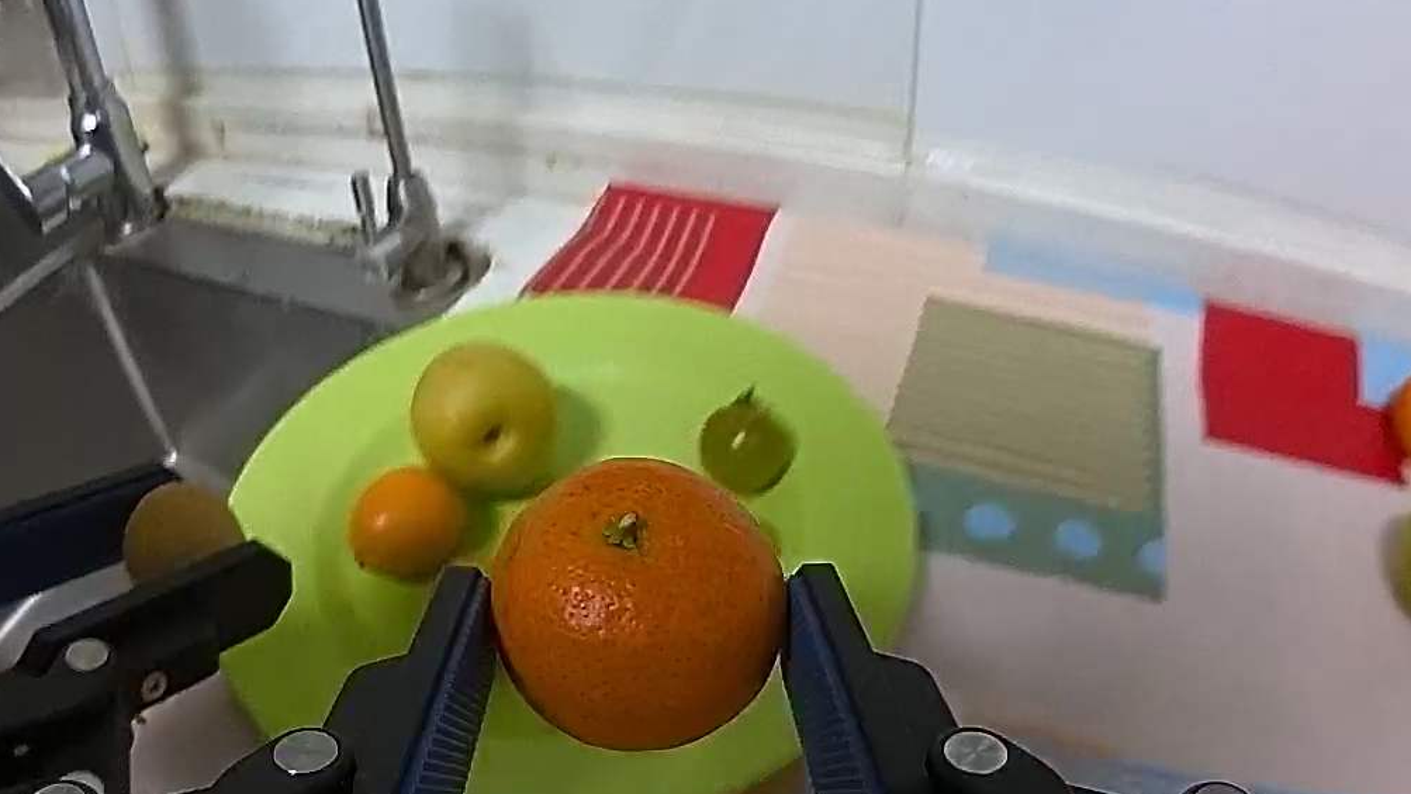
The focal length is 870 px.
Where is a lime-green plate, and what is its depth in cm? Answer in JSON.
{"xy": [643, 372], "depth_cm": 32.4}
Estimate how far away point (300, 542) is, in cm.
26.1
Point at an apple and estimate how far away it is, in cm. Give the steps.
Position in the image: (480, 410)
Edges: (470, 490), (495, 343)
Size in the image = sqrt((495 - 470)^2 + (490 - 343)^2) = 149 px
Physical size: about 4.7 cm
Depth = focal length * physical size / size in the image = 870 * 4.7 / 149 = 27.4 cm
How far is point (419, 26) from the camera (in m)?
0.458
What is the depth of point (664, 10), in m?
0.395
